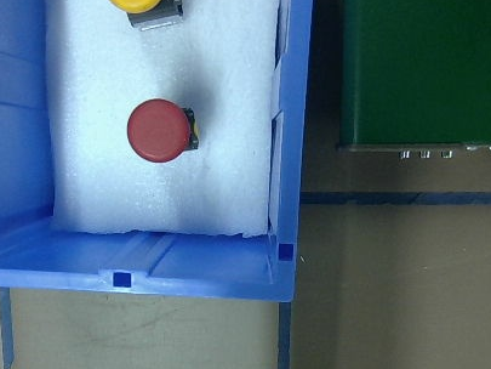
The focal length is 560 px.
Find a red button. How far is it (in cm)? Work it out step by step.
Pixel: (159, 129)
Endpoints: (141, 105), (176, 157)
Size in the image = sqrt((176 - 141)^2 + (157 - 105)^2) = 63 px
True size ≈ 3.7 cm
Depth = focal length * true size / size in the image = 560 * 3.7 / 63 = 32.9 cm
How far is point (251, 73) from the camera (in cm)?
40.3
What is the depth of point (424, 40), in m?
0.356
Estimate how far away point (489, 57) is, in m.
0.356
